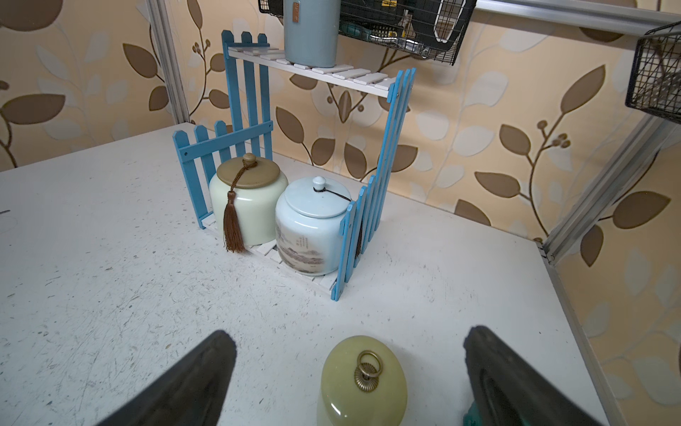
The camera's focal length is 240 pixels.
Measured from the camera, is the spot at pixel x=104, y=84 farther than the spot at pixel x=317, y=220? Yes
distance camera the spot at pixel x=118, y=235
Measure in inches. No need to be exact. 16 in
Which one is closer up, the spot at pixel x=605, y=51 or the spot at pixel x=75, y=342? The spot at pixel x=75, y=342
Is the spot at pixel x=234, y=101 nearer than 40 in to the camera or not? Yes
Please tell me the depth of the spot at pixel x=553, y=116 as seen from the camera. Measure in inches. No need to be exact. 19 in
